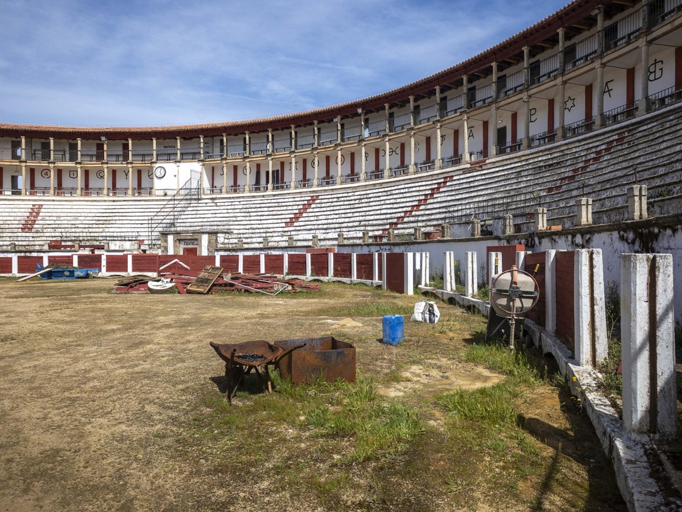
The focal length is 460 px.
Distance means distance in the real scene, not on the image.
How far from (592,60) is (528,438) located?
22.0m

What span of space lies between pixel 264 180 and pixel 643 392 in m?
37.5

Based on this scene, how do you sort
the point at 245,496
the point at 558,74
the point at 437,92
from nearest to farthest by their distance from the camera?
the point at 245,496 → the point at 558,74 → the point at 437,92

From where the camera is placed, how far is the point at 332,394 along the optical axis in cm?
499

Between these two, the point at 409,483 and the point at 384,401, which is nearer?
the point at 409,483

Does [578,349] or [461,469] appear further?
[578,349]

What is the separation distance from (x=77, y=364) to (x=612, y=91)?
23737 millimetres

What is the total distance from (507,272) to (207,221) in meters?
28.1

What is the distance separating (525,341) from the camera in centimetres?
732

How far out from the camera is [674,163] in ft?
35.4

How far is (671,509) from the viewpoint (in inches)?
97.3

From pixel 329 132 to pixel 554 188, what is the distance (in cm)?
2307

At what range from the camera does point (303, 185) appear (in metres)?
36.4

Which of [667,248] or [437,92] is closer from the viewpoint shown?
[667,248]

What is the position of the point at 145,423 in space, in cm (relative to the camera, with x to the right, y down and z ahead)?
(-182, 157, 425)

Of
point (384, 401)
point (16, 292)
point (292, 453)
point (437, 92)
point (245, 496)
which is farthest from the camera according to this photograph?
point (437, 92)

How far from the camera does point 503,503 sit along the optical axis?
2954 millimetres

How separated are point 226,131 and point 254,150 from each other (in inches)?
110

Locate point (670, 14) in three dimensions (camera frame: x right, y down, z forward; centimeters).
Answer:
(1264, -924, 1784)

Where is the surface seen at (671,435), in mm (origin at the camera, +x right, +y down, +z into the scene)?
(2262, 1226, 3180)

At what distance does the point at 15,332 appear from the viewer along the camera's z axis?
8.77 metres

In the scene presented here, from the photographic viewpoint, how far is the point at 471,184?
23.4 m

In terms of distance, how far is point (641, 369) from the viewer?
3.24 metres
